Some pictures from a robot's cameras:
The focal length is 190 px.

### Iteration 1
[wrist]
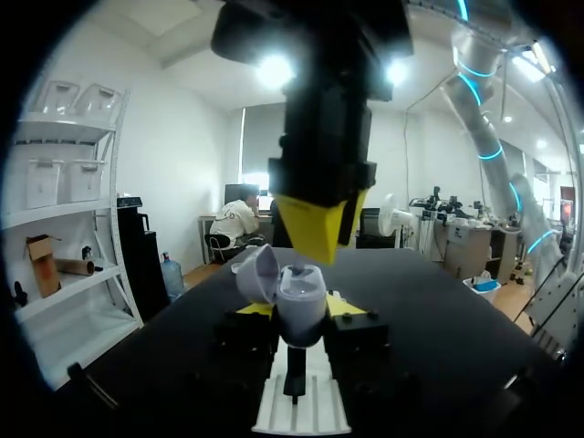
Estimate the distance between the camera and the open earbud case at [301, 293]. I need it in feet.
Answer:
The distance from the camera to the open earbud case at [301, 293] is 0.3 feet.
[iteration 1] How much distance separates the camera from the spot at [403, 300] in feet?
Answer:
The spot at [403, 300] has a depth from the camera of 1.1 feet.
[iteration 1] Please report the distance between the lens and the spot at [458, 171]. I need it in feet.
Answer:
The camera sees the spot at [458, 171] at a depth of 7.3 feet.

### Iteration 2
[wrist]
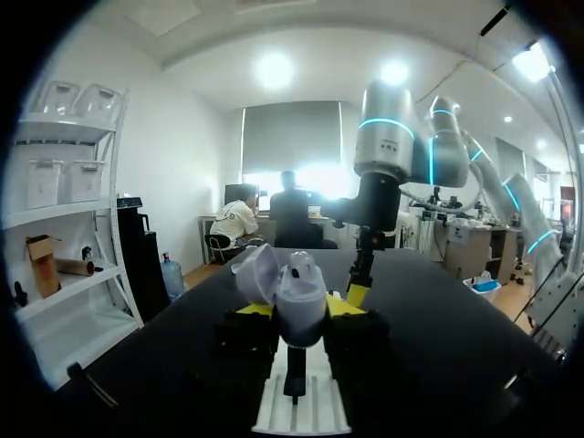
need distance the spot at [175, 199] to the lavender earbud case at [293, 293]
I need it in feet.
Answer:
The estimated distance from the lavender earbud case at [293, 293] to the spot at [175, 199] is 7.8 feet.
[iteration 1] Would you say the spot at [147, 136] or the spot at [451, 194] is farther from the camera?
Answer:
Of the pair the spot at [147, 136] and the spot at [451, 194], the one farther out is the spot at [451, 194].
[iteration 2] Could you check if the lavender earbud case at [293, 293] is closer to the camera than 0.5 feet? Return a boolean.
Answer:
True
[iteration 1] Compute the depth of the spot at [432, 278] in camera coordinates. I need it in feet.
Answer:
As far as I can tell, the spot at [432, 278] is 1.3 feet from the camera.
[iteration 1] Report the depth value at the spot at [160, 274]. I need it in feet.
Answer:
The range from the camera to the spot at [160, 274] is 4.2 feet.
